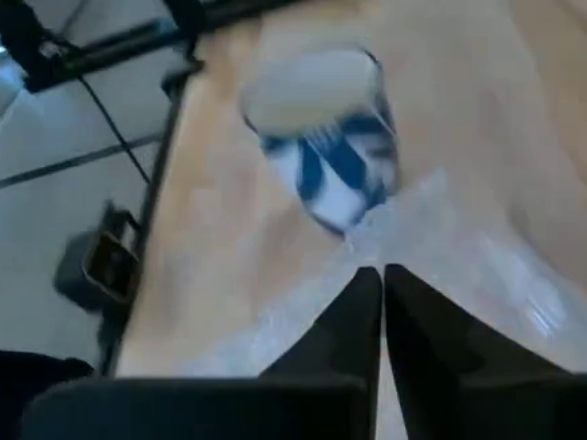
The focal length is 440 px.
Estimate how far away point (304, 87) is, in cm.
25.5
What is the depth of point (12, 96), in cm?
276.0
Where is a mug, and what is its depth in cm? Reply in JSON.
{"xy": [314, 102], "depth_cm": 24.3}
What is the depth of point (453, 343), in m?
0.07
